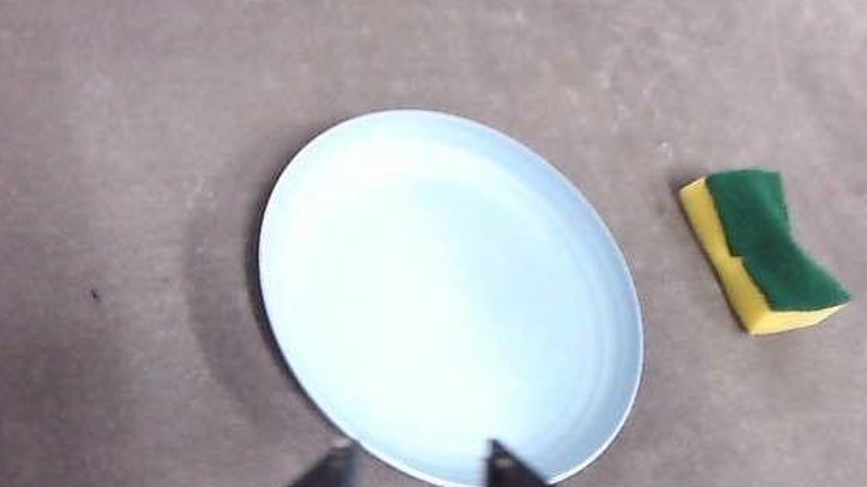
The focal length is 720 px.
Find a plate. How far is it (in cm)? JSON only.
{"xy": [449, 294], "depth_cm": 36.7}
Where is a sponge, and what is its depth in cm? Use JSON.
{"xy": [779, 290], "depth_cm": 43.0}
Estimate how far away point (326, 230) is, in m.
0.353
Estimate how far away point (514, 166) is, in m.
0.407
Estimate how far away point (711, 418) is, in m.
0.410
